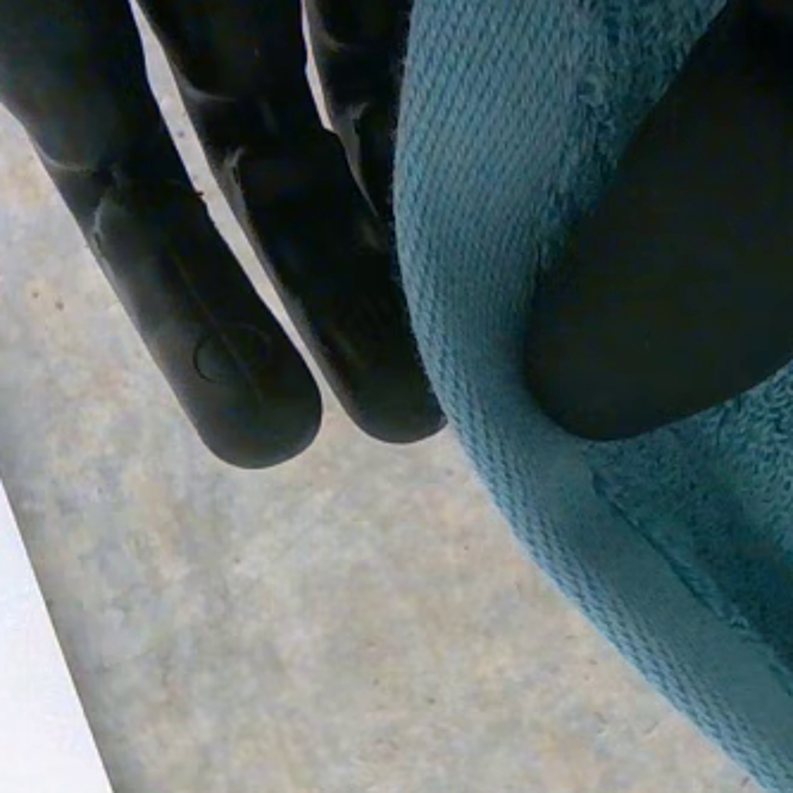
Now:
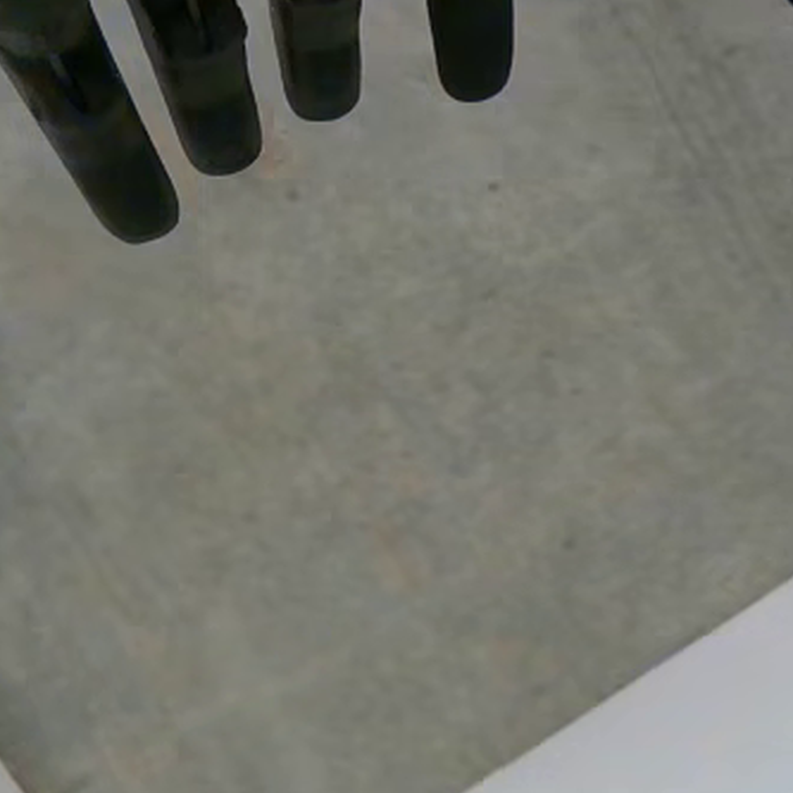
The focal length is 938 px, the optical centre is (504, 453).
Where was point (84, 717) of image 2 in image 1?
out of view
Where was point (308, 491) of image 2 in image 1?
[490, 683]
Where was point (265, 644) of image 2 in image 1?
out of view
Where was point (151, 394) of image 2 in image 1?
[357, 565]
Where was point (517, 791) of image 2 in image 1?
out of view
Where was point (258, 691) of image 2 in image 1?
out of view
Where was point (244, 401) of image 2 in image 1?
[442, 584]
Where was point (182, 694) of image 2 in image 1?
out of view
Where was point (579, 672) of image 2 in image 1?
out of view
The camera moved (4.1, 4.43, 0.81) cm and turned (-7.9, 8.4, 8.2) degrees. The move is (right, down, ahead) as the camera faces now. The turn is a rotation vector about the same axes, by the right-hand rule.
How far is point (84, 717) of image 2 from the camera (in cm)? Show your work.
Same point in image 1: out of view, so can't triangulate
Estimated depth: about 56.3 cm
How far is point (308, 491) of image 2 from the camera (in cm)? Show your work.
Same point in image 1: (490, 683)
Lens distortion: small
Corrected for the turn = (490, 683) rotated by (7.9, -8.4, -8.2) degrees = (377, 561)
Shift in y = 561 - 491 = 70 px
Pixels from centre = 561 - 453 = 108 px
Depth = (focal length * move down - pixels from centre * move ahead) / shift = (938 * 4.43 - 108 * 0.81) / 70 = (4155.34 - 87.48) / 70 = 4067.86 / 70 = 58.1 cm
